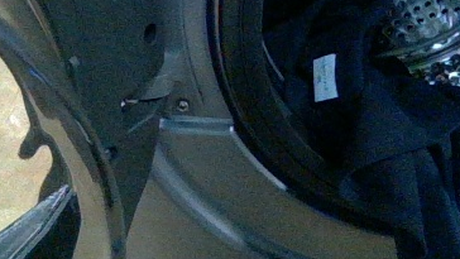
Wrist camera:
Left or right of the claw is the dark navy knit garment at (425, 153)?
right
Would the gripper still be short of the dark navy knit garment after advancing 20 inches in the direction it points? Reply YES or NO.
NO
